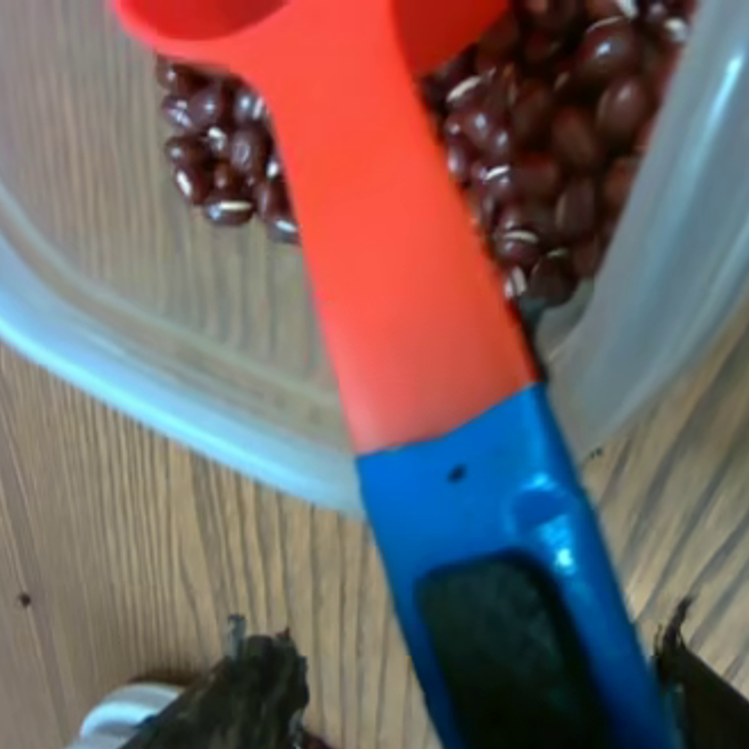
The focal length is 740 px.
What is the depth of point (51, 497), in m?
0.271
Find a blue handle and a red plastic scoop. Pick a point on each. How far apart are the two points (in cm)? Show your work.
Blue handle: pixel (501, 579), depth ≈ 6.2 cm
Red plastic scoop: pixel (422, 331), depth ≈ 6.4 cm
Difference across the image ≈ 2.2 cm
Depth difference = 6.4 − 6.2 = 0.2 cm
Distance = √(difference across the image² + depth difference²) = √(2.2² + 0.2²) = 2.2 cm
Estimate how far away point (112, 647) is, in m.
0.300
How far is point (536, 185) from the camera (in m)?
0.095
